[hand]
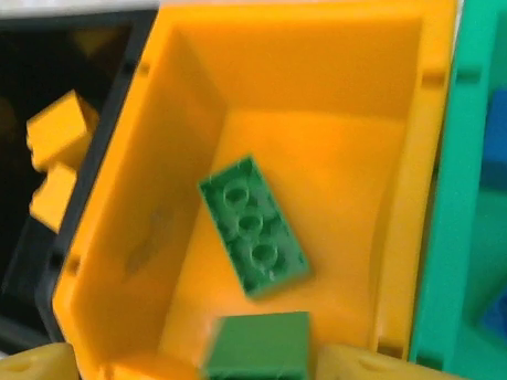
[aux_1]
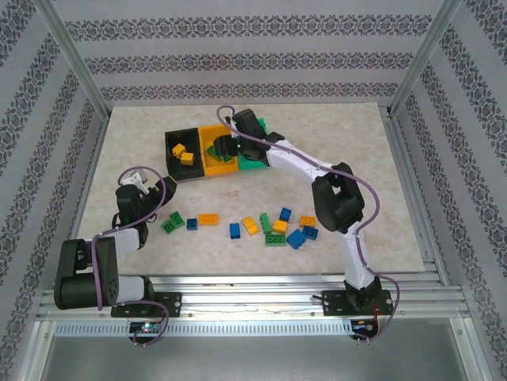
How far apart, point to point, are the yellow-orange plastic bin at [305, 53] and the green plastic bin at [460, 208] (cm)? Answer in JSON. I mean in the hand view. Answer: {"estimate_cm": 9.4}
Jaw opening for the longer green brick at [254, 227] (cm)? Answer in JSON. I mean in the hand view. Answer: {"estimate_cm": 3.1}
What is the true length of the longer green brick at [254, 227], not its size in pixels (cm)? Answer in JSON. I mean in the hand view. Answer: {"estimate_cm": 6.2}
